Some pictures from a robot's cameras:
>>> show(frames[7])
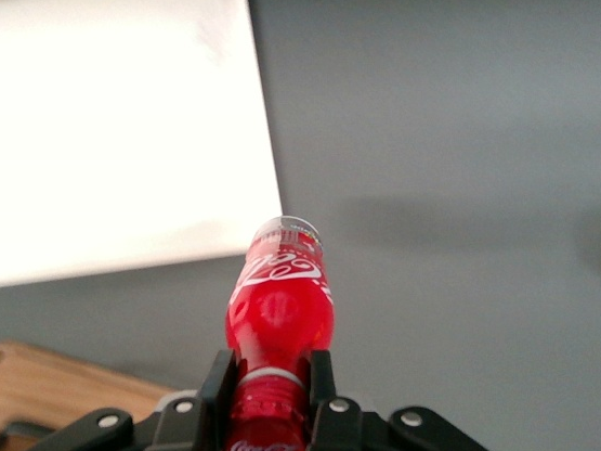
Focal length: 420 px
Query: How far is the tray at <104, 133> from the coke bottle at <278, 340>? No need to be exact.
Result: roughly 13 inches
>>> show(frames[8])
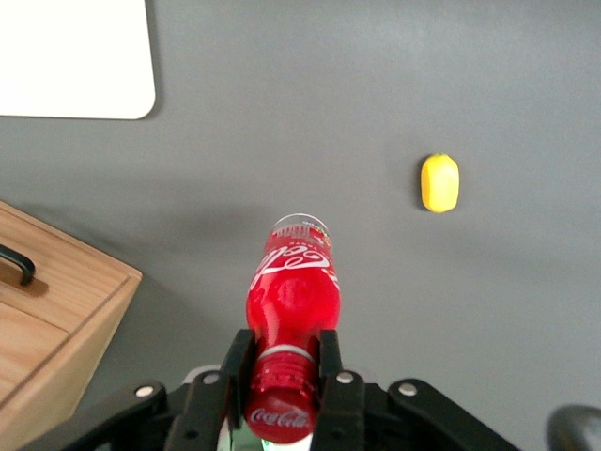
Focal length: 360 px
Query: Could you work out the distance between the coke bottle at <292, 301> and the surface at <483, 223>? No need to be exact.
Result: About 19 inches.
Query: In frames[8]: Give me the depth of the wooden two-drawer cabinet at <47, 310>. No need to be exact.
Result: Roughly 17 inches from the viewpoint.
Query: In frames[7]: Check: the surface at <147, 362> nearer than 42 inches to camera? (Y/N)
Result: Y
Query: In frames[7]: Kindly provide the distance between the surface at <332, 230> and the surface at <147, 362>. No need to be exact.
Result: Just about 11 inches.
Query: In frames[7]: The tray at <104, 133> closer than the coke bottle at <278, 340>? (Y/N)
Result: N
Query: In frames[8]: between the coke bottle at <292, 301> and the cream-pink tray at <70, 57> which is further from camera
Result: The cream-pink tray is the more distant one.
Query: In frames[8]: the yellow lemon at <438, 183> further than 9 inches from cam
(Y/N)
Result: Y
